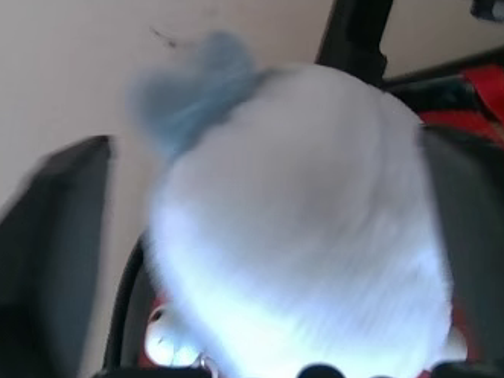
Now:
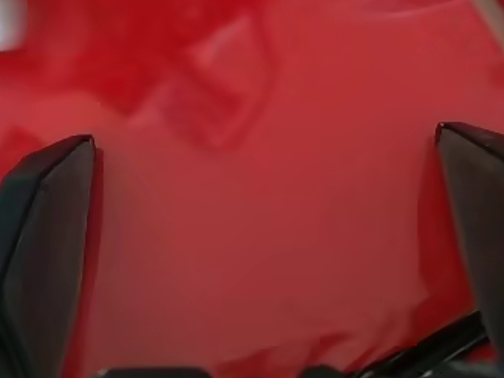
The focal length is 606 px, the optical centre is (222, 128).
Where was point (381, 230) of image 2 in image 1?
out of view
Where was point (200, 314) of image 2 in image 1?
out of view
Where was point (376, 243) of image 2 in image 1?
out of view
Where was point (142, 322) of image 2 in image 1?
out of view
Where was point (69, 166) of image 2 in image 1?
on the gripper
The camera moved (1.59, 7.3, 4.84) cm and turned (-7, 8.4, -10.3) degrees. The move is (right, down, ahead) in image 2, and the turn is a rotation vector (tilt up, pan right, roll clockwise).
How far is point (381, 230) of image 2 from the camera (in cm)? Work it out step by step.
Match in image 1: out of view, so can't triangulate
Depth by eye ≈ 12.7 cm
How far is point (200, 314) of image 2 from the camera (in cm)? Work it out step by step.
Match in image 1: out of view, so can't triangulate
Depth by eye ≈ 12.0 cm
